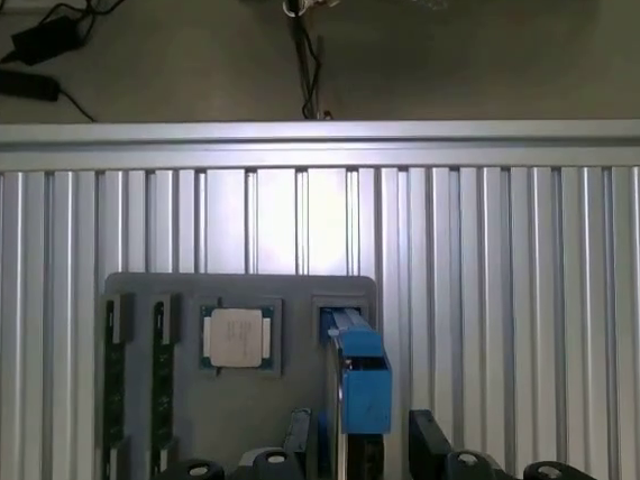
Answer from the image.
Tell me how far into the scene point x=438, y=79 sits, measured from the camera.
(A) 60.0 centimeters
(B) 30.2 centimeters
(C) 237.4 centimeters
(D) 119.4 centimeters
(D)
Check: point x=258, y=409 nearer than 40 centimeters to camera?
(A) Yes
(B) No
(A)
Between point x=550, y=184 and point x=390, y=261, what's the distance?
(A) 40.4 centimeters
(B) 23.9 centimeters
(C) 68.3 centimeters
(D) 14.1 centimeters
(D)
